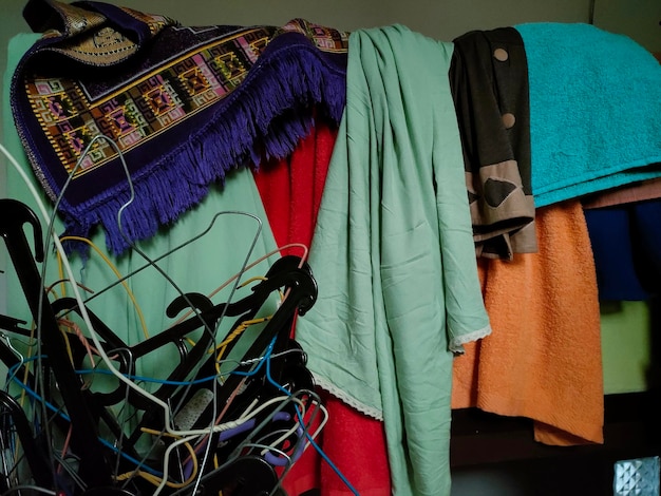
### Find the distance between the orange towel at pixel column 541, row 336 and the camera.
1038 millimeters

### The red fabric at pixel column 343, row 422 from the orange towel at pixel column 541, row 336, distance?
435 millimeters

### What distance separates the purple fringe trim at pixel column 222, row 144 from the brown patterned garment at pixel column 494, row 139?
476 millimeters

